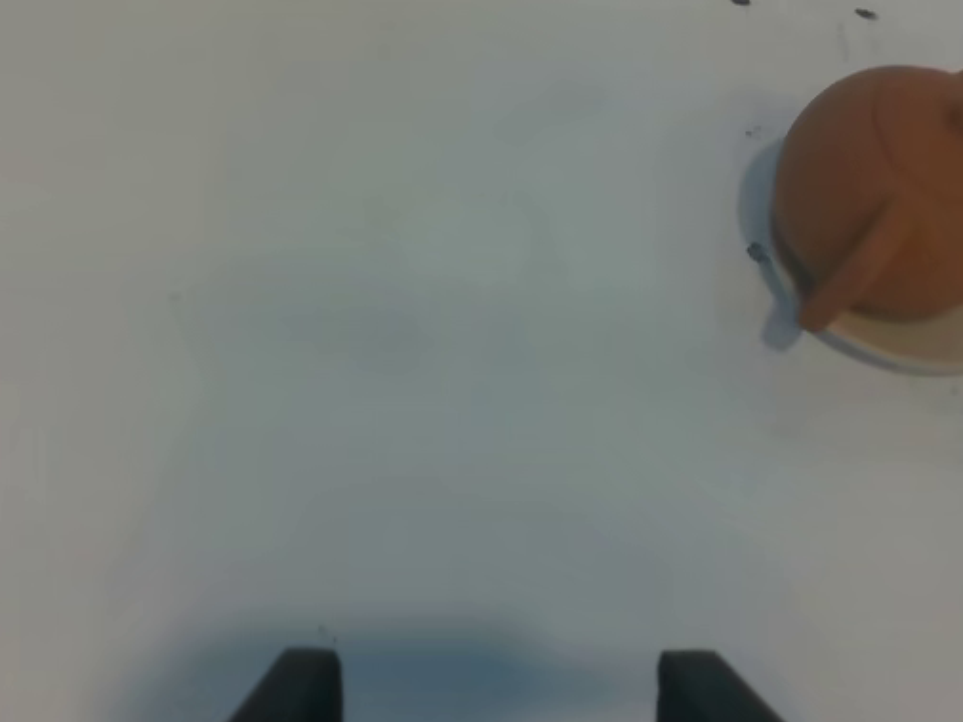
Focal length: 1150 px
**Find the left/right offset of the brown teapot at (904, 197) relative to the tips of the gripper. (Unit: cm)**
right: 12.7

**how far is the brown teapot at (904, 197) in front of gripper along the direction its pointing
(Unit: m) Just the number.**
0.247

